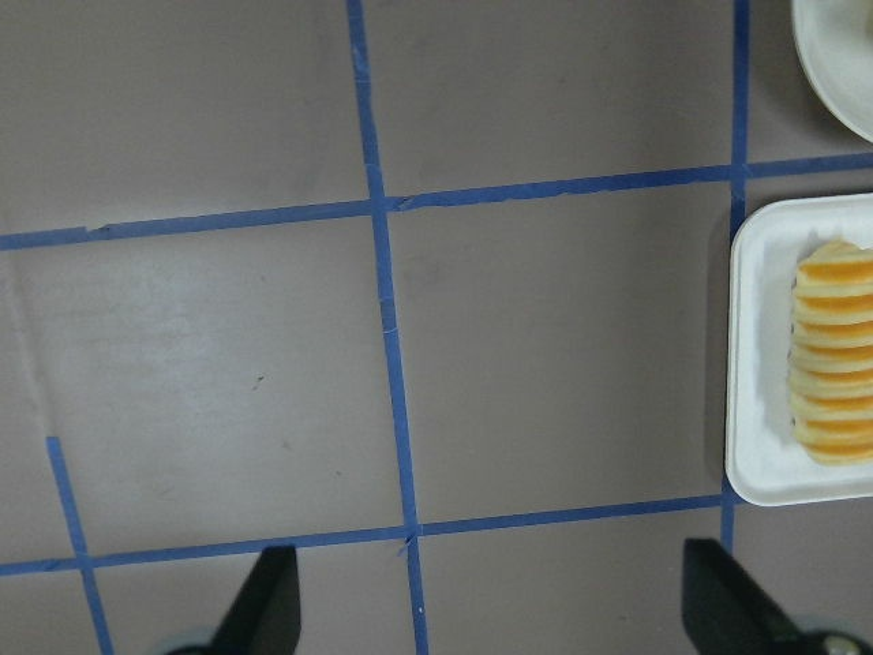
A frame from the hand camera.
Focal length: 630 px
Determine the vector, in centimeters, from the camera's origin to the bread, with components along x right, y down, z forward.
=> (25.0, 0.2, 40.3)
